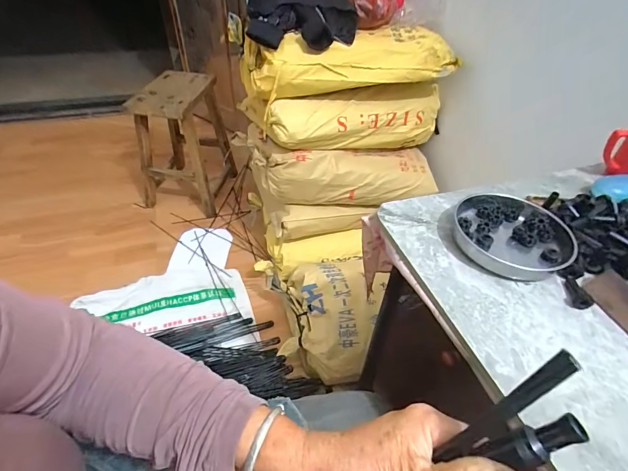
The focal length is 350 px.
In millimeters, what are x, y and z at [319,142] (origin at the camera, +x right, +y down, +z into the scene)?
(16, -294, 1118)

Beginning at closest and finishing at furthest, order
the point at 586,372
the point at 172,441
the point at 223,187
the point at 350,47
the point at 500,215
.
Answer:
the point at 172,441 < the point at 586,372 < the point at 500,215 < the point at 350,47 < the point at 223,187

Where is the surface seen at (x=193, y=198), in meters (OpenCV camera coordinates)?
(-0.601, -0.185, 1.766)

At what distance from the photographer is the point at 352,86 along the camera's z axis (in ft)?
3.535

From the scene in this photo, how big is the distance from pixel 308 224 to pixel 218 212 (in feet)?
2.121

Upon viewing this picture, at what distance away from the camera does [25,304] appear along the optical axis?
22.9 cm

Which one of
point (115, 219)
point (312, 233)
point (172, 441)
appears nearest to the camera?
point (172, 441)

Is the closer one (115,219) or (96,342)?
(96,342)

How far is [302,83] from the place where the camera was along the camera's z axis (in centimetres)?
101.1

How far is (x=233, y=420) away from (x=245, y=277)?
1208mm

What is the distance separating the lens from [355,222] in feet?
4.259

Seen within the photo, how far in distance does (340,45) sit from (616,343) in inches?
38.03

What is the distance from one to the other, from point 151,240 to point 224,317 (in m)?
0.560

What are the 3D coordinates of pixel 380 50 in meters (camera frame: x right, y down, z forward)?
(0.199, -0.554, 1.060)

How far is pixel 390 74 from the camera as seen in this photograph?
107.0cm

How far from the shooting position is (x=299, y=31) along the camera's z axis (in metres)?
1.006

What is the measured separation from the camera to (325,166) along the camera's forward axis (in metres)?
1.168

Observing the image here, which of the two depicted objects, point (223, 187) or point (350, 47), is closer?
point (350, 47)

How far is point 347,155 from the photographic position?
1.193m

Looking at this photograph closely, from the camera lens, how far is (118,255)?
151.5 centimetres

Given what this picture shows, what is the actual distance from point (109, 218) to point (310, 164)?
3.602 ft

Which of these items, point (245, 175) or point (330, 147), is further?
point (245, 175)

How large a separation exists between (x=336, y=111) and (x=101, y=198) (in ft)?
4.580
